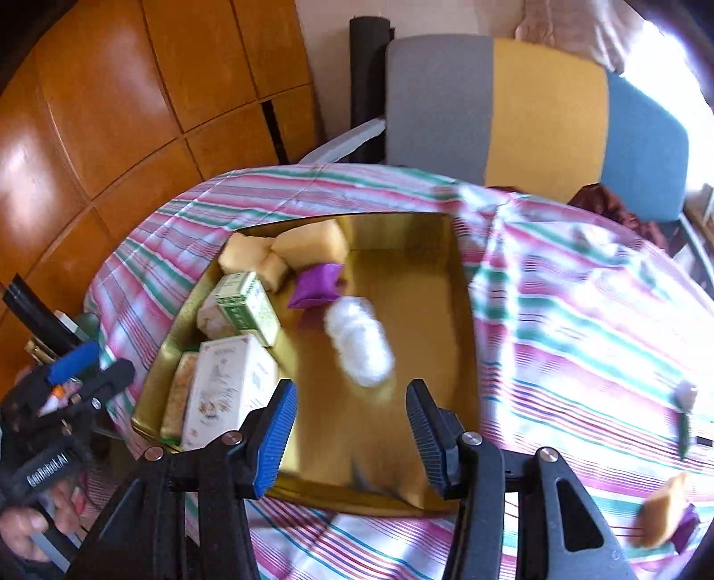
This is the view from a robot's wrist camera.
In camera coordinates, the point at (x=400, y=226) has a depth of 294 mm.
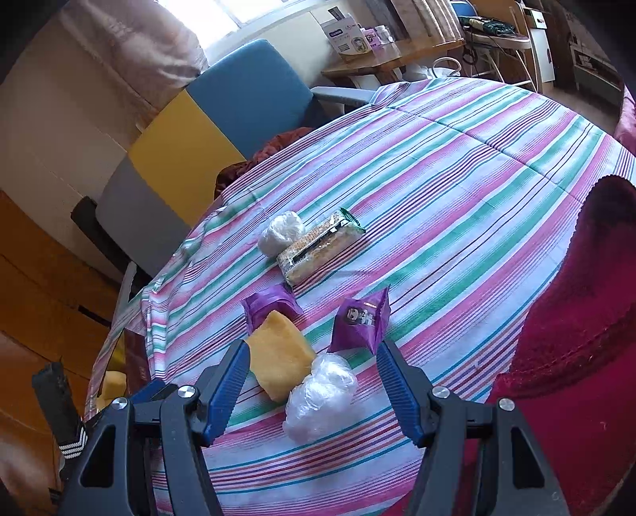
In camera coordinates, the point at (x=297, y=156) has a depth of 450 mm.
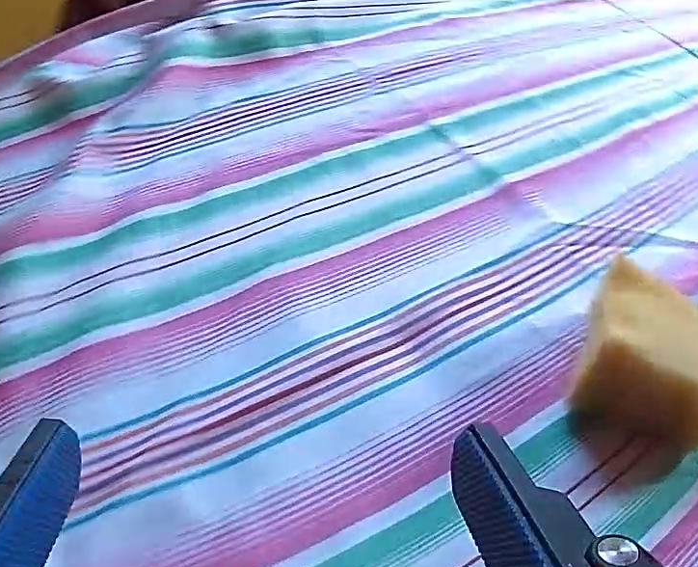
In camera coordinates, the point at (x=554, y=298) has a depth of 259 mm.
